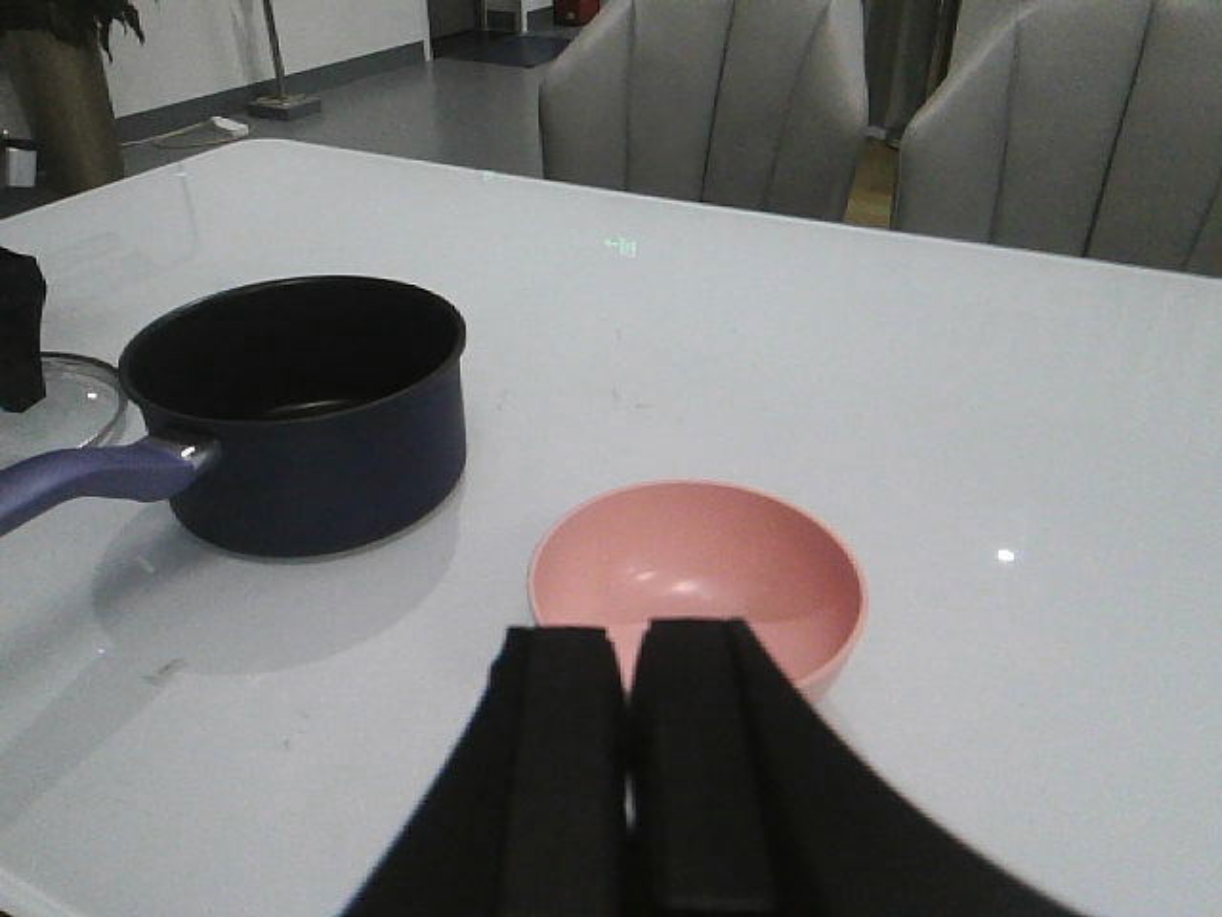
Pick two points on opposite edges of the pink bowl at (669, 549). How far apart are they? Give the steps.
Physical size ≈ 13.3 cm
Opposite edges: (529, 569), (866, 600)
Size in the image = sqrt((866 - 529)^2 + (600 - 569)^2) = 338 px
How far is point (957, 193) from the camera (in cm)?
117.9
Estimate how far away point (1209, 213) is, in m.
1.10
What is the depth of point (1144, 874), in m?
0.33
